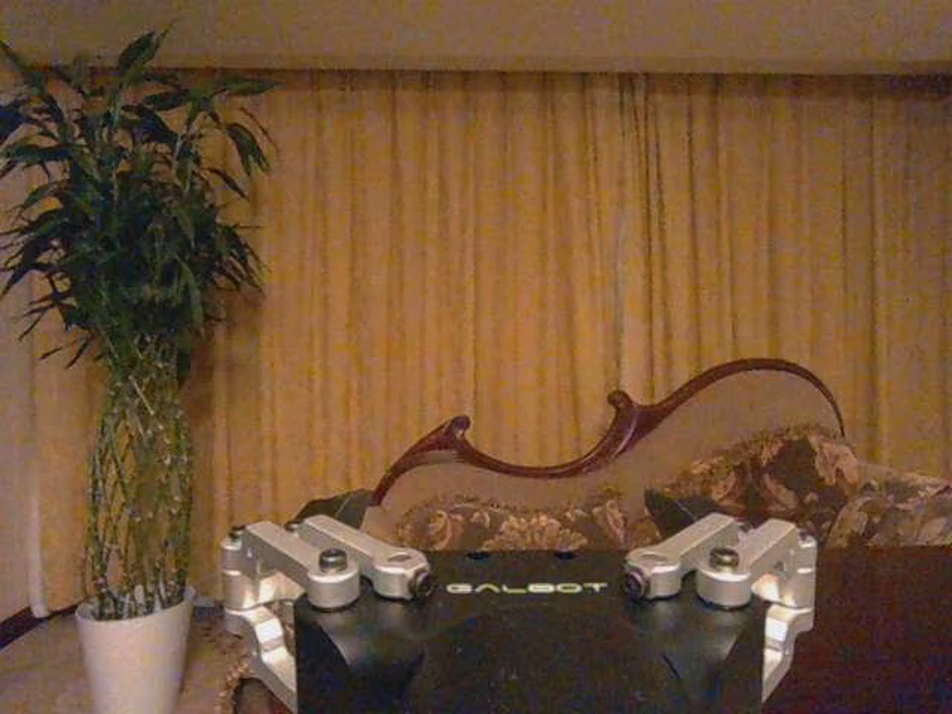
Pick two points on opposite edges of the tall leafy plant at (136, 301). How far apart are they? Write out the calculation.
Physical size ~ 173.1 cm
Endpoints: (136, 40), (136, 615)
Size in pixels = 615 - 40 = 575 px
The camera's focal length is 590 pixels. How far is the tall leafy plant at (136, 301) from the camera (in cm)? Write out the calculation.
Distance from the camera = focal length * physical size / size in pixels = 590 * 173.1 / 575 = 177.6 cm
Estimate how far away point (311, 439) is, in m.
2.530
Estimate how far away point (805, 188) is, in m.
2.625
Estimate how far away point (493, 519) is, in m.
1.758
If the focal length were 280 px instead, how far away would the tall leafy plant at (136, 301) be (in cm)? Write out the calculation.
Distance from the camera = focal length * physical size / size in pixels = 280 * 173.1 / 575 = 84.3 cm
